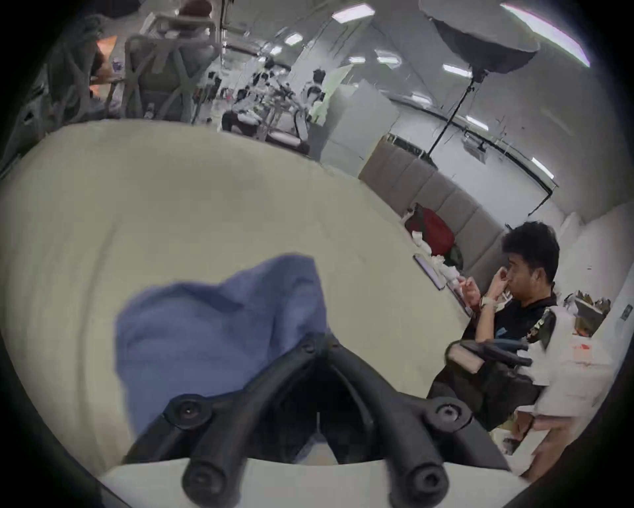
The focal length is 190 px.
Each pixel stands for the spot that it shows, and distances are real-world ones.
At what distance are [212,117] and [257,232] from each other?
180.41 inches

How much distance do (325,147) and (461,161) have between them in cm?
498.6

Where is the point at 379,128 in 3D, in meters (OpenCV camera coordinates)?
(1.102, -2.252, 2.773)

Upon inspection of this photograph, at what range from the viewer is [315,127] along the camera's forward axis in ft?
10.094

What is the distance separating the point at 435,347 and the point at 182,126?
1176 millimetres

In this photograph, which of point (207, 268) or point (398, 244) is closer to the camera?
point (207, 268)

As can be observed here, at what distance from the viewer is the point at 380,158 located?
1.117 m

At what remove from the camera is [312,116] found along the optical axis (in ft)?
9.209

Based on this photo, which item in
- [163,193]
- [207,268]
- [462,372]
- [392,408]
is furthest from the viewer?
[163,193]

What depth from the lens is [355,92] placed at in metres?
2.224

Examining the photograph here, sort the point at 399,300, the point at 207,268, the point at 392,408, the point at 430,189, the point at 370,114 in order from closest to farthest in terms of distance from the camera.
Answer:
the point at 392,408, the point at 207,268, the point at 399,300, the point at 430,189, the point at 370,114

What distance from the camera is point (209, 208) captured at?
0.292 meters

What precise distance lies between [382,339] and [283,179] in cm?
51.6

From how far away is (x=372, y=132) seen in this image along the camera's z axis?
2.804 meters

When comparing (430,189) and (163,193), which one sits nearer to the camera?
(163,193)

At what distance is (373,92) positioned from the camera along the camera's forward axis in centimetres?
223.8

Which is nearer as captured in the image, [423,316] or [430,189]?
[423,316]

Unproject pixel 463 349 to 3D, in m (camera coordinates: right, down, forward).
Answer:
(0.152, 0.099, 0.141)

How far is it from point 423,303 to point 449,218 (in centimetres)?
61.2

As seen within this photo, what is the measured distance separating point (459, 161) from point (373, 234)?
21.889 feet

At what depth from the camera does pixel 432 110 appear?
15.585 ft

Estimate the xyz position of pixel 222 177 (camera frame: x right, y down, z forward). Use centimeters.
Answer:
(-22.8, -18.3, 38.8)

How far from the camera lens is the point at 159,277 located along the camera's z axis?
0.164m
